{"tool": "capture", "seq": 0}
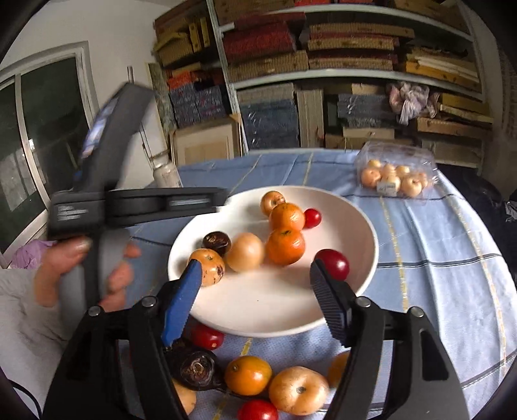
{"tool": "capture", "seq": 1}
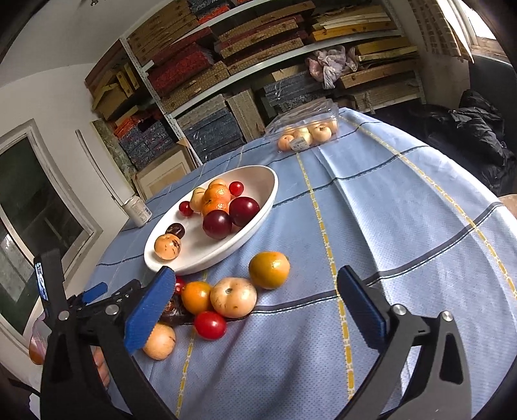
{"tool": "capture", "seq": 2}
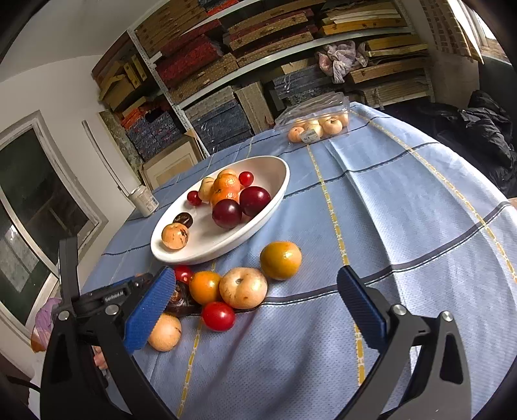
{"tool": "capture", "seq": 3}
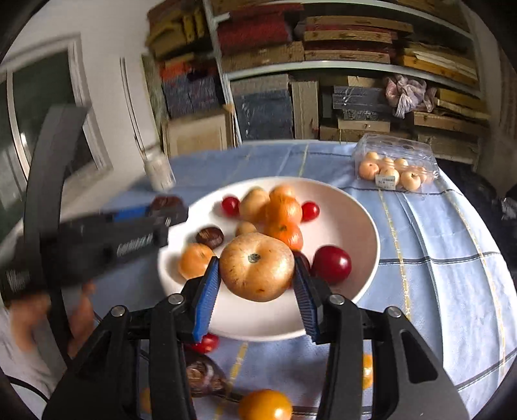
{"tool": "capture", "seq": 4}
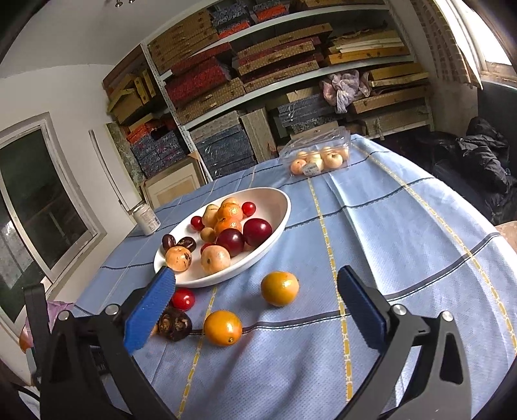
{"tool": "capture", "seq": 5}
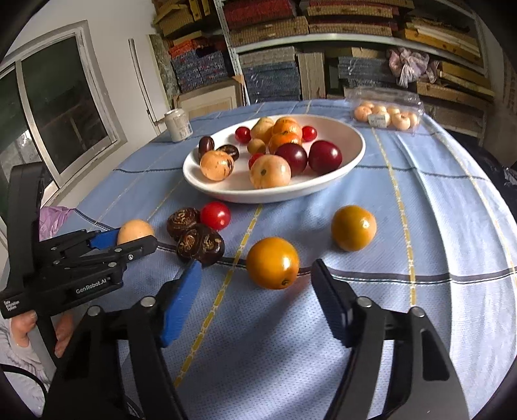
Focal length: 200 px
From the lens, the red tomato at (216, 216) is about 19.3 centimeters away.
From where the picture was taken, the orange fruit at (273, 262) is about 12.9 centimeters away.
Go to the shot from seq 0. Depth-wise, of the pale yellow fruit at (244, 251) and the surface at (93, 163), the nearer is the surface at (93, 163).
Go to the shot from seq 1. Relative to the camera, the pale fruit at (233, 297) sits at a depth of 16.8 centimeters.
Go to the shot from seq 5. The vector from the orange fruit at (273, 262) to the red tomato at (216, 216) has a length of 8.7 centimeters.
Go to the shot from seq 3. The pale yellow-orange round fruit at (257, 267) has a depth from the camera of 10.7 centimeters.
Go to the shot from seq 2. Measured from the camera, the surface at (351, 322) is 12.3 centimeters away.
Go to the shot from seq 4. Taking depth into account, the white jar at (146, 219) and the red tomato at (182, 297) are 39.8 centimeters apart.
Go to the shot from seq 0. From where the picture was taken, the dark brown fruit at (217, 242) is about 25.5 centimeters away.
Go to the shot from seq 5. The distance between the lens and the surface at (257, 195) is 17.8 centimeters.
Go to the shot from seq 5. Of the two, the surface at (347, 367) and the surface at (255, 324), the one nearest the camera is the surface at (347, 367).
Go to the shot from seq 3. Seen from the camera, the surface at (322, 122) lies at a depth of 119.0 centimeters.
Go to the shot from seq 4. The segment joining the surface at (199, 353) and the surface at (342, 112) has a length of 132.5 centimeters.
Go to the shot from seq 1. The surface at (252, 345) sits 14.5 centimeters from the camera.
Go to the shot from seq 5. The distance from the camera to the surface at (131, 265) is 19.6 centimeters.
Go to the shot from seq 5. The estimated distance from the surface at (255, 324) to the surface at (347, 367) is 9.7 centimeters.
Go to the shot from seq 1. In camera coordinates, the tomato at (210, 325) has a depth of 15.7 centimeters.
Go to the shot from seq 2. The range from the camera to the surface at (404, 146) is 23.6 centimeters.
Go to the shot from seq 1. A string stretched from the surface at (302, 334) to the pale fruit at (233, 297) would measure 6.9 centimeters.
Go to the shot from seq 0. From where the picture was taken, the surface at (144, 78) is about 114.3 centimeters away.
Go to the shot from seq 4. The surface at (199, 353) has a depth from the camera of 17.3 centimeters.
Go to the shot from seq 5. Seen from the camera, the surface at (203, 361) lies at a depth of 11.1 centimeters.
